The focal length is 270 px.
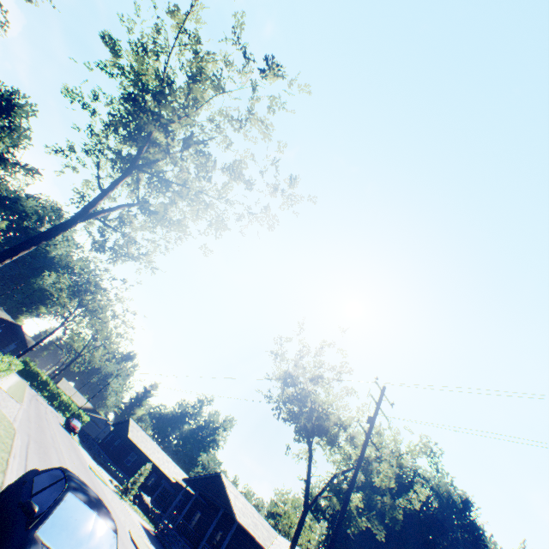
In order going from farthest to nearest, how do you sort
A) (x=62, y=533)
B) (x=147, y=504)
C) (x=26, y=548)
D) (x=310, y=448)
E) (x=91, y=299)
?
(x=91, y=299) → (x=147, y=504) → (x=310, y=448) → (x=62, y=533) → (x=26, y=548)

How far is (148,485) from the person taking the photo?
142 ft

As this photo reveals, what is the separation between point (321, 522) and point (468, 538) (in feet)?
64.5

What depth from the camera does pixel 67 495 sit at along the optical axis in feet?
15.3

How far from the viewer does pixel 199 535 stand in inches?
1165

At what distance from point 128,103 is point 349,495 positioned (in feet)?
82.3

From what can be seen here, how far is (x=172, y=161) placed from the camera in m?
19.6

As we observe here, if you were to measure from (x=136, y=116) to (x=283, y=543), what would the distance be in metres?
39.4

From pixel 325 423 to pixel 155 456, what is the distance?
127 feet

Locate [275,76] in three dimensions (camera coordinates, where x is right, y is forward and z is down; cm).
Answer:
(7, 1553, -1119)

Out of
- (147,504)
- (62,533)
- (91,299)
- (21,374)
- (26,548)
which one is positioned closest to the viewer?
(26,548)

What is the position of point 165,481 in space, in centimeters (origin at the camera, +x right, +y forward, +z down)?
(-1646, 4131, 3118)

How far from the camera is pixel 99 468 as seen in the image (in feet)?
110

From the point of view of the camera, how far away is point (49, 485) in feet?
16.5

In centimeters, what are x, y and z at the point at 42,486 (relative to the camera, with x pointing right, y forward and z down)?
(-431, 510, 394)

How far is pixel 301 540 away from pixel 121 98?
319 feet

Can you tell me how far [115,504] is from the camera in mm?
20750

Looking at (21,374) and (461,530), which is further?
(21,374)

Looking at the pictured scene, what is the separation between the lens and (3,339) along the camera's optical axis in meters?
68.2

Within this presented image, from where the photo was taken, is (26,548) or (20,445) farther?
(20,445)

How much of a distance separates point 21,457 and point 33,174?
6847 cm

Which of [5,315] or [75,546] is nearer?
[75,546]

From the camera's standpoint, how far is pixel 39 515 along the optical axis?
4.13 meters
